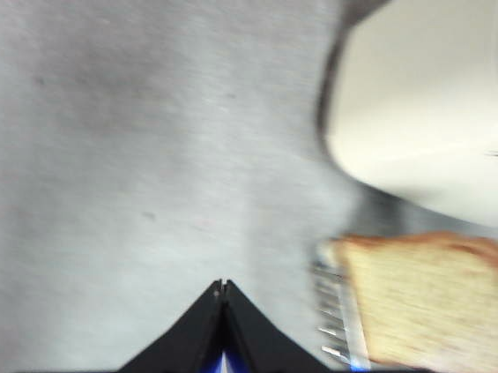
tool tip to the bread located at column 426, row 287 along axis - 14.7 centimeters
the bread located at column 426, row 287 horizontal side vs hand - Right
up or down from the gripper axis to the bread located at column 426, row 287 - Down
